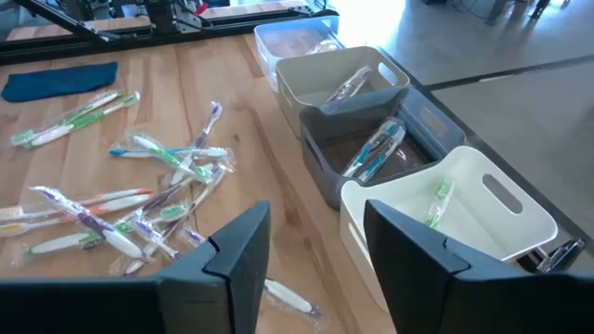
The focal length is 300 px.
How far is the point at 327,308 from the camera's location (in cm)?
32.5

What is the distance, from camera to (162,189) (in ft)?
1.390

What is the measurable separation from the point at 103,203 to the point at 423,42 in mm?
2696

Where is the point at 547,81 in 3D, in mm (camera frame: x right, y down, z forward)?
(1792, -589, 2122)

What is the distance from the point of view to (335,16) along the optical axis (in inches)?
28.37

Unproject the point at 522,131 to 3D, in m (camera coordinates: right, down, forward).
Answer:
(1.341, -0.193, 1.758)

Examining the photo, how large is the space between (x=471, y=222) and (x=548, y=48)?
2.922 m

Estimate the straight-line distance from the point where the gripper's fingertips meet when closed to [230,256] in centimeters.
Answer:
5.1

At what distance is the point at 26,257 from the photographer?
13.89 inches

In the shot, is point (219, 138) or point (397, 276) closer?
point (397, 276)

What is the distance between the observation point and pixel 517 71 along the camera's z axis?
2.195 m

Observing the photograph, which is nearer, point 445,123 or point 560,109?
point 445,123

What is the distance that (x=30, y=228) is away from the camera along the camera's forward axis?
0.375 metres

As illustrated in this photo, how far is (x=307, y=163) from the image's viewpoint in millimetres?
446

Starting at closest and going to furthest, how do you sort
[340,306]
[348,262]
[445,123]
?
[340,306] → [348,262] → [445,123]

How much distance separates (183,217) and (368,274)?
23.6cm

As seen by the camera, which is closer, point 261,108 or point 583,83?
point 261,108

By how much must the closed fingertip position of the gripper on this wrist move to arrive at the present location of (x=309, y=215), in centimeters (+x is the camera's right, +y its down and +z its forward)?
(0.9, 5.0, 29.4)

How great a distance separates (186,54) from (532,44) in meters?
2.964

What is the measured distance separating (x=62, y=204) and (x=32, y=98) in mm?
310

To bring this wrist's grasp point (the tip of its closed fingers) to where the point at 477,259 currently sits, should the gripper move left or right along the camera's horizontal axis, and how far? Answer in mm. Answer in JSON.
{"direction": "right", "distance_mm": 29}

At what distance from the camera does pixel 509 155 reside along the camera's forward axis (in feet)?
5.344

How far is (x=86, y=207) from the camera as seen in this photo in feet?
1.299

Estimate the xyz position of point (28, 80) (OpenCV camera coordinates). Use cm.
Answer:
(-52.7, -16.5, 59.0)

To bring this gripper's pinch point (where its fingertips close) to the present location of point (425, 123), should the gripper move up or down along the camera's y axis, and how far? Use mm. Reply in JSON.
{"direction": "up", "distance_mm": 79}

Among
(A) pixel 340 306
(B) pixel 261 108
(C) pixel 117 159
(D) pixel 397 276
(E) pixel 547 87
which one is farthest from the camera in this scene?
(E) pixel 547 87

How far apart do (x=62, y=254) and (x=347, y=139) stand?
416 millimetres
